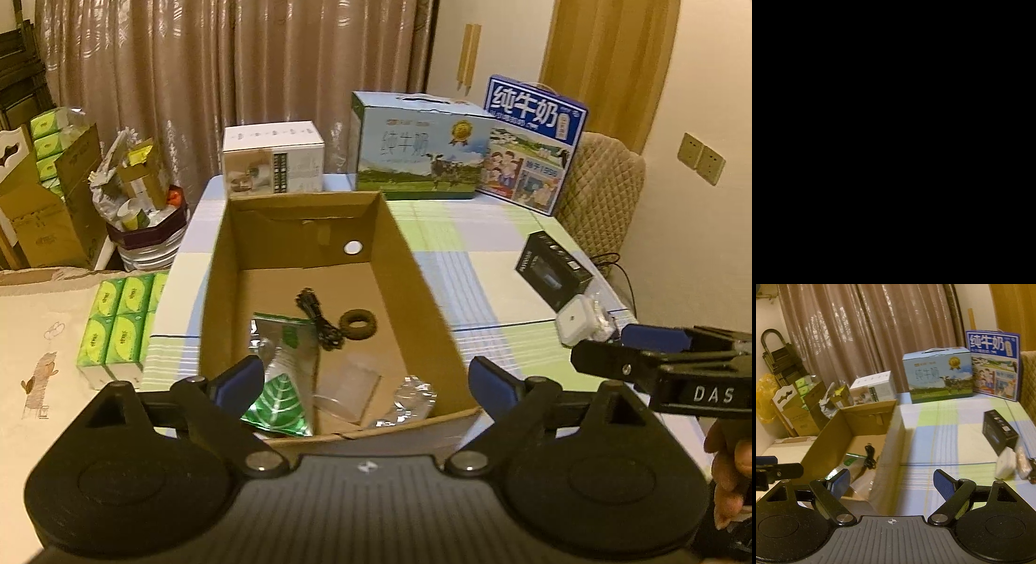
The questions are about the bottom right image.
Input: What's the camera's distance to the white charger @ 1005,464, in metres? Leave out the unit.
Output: 0.291
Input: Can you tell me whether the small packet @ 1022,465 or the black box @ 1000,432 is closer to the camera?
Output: small packet
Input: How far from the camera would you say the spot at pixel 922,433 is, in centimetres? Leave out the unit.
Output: 53.1
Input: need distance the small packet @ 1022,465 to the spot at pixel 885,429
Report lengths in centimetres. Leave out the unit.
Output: 43.9
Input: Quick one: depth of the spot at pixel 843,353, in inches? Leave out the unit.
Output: 61.9
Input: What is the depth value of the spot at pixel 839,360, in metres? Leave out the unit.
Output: 1.600
